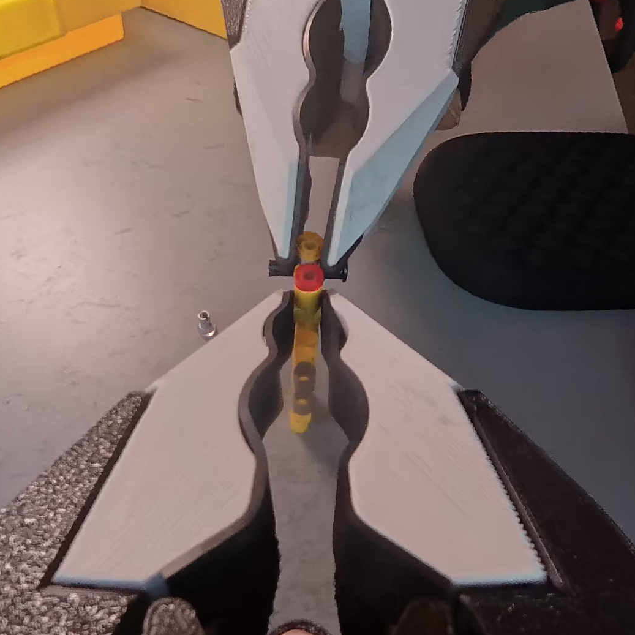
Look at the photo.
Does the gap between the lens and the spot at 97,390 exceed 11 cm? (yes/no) Yes
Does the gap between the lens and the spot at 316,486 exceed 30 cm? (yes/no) No
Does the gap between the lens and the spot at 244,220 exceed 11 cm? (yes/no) Yes
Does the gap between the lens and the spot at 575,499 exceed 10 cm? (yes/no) No
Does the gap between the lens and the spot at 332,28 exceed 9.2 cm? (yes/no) Yes
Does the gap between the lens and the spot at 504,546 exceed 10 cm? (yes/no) No
